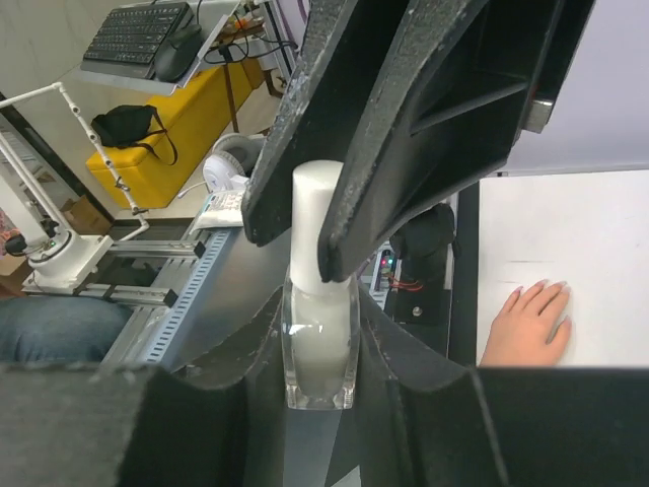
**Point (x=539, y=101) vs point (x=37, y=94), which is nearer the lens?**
Point (x=539, y=101) is in front.

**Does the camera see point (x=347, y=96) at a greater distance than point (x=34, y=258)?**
no

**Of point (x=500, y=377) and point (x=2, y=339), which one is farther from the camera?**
Point (x=2, y=339) is further away.

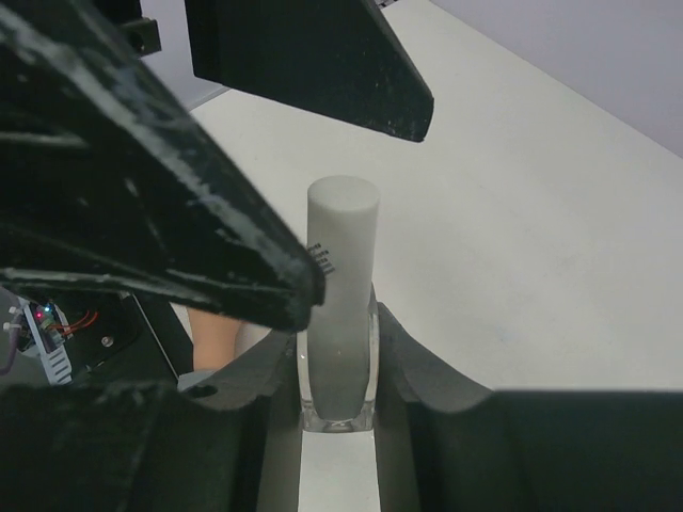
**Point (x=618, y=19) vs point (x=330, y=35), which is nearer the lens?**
Point (x=330, y=35) is in front.

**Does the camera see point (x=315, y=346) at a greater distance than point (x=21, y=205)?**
yes

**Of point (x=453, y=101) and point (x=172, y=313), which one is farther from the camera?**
Point (x=453, y=101) is further away.

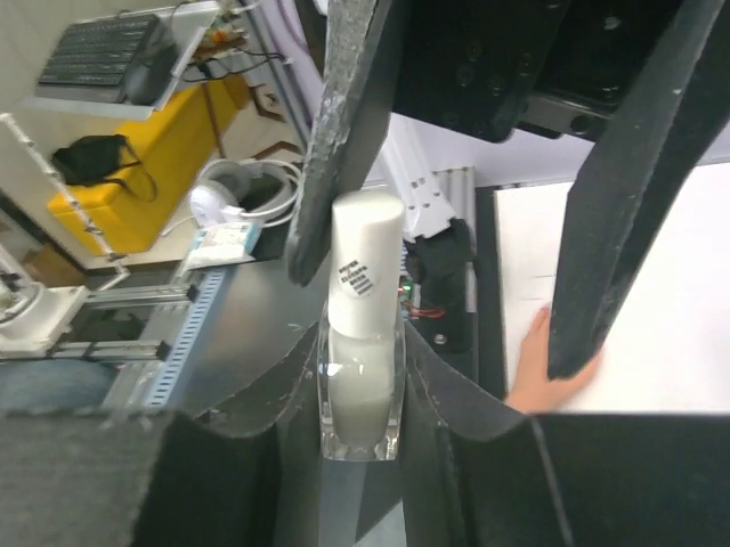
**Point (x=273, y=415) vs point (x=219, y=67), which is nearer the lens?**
Point (x=273, y=415) is in front.

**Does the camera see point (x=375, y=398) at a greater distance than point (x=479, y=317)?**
no

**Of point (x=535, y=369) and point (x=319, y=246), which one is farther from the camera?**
Point (x=535, y=369) is further away.

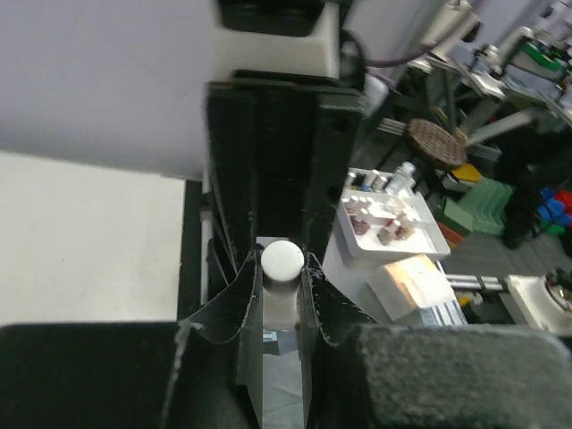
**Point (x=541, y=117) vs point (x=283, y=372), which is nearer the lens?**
Point (x=283, y=372) is in front.

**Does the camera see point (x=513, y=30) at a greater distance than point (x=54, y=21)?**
yes

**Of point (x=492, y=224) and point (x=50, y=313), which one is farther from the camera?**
Point (x=492, y=224) is further away.

